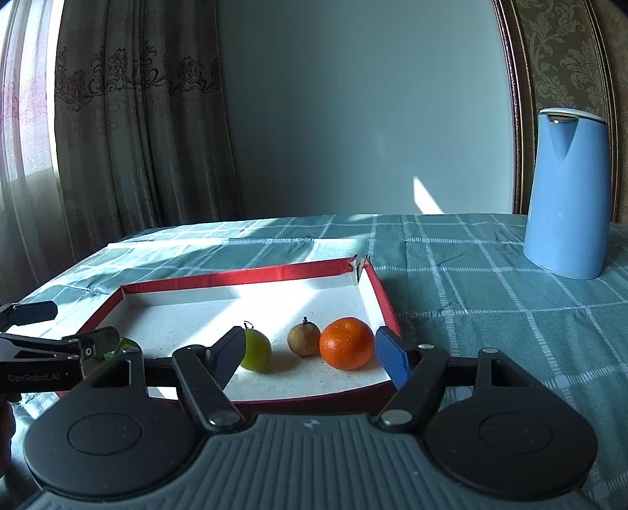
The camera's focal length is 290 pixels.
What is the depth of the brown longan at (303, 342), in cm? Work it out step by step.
Real span ≈ 3.0 cm
Edges: (294, 353), (317, 326)
Span in the image = √((317 - 294)² + (353 - 326)²) = 35 px
Distance from the camera = focal length × real span / span in the image = 290 × 3.0 / 35 = 24.9 cm
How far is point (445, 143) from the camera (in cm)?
89.6
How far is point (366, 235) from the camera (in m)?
0.52
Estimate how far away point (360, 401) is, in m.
0.17
